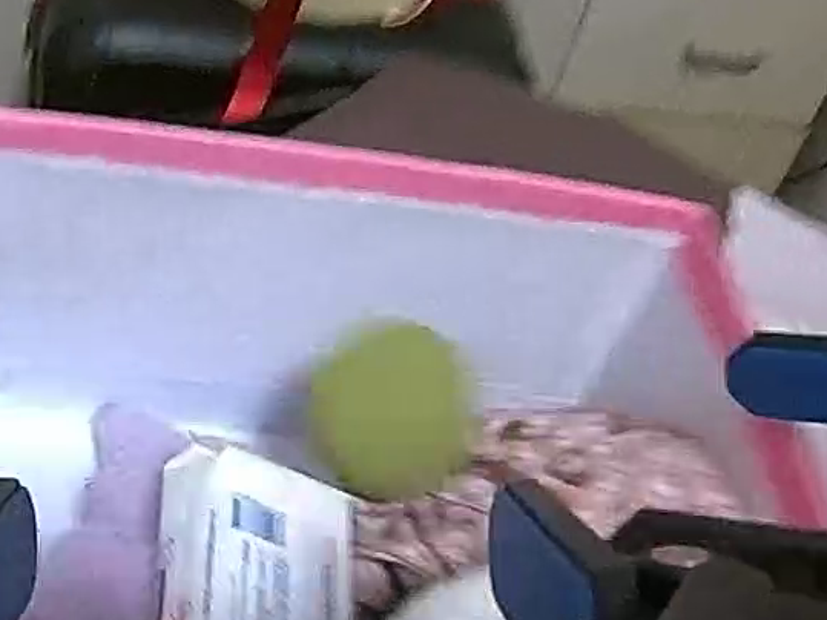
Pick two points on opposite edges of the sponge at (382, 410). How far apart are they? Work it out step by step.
Actual size ≈ 4.0 cm
Opposite edges: (310, 421), (471, 398)
Size in pixels = sqrt((471 - 310)^2 + (421 - 398)^2) = 163 px
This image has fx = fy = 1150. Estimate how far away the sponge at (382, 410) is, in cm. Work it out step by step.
Depth = focal length * actual size / size in pixels = 1150 * 4.0 / 163 = 28.2 cm
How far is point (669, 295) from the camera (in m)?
0.289
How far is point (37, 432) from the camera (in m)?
0.322
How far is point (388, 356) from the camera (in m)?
0.286
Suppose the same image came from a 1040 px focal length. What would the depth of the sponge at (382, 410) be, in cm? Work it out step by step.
Depth = focal length * actual size / size in pixels = 1040 * 4.0 / 163 = 25.5 cm
